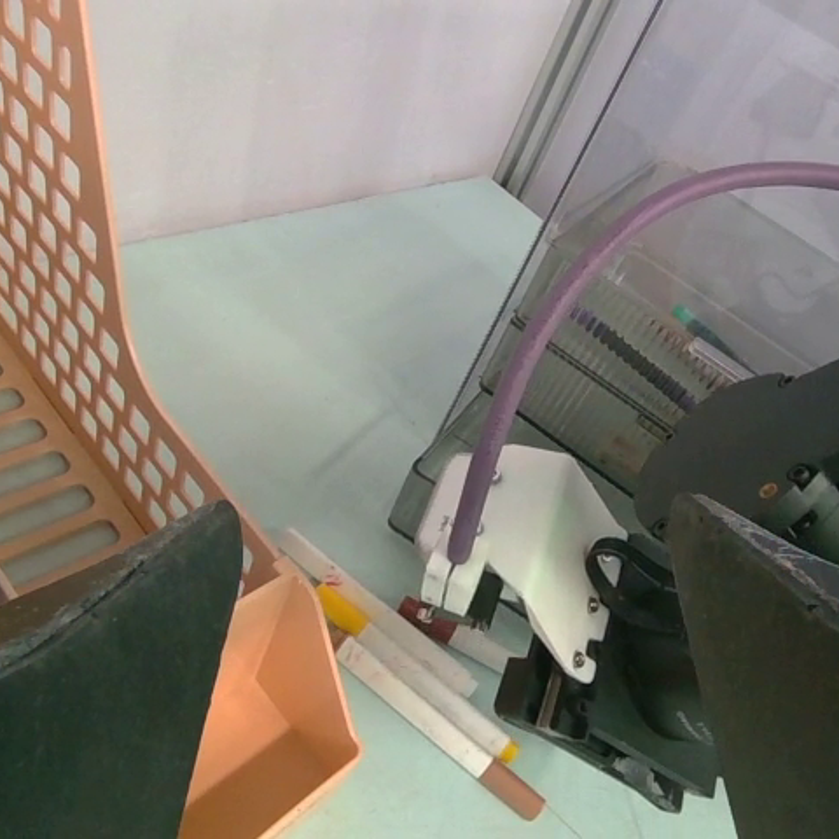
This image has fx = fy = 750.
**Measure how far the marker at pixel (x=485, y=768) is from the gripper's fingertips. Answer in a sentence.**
Right now, the marker at pixel (x=485, y=768) is 23.4cm from the gripper tips.

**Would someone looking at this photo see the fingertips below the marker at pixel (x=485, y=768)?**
No.

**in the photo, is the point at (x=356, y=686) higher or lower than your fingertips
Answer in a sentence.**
In the photo, the point at (x=356, y=686) appears lower than the fingertips.

